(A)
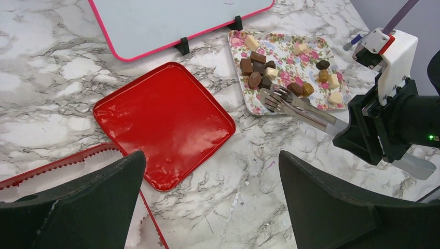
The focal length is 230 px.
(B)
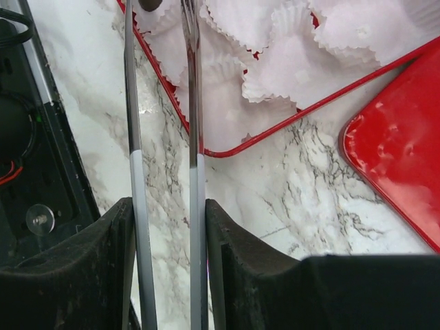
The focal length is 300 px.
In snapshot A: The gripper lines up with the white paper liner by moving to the left.
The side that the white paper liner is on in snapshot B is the right.
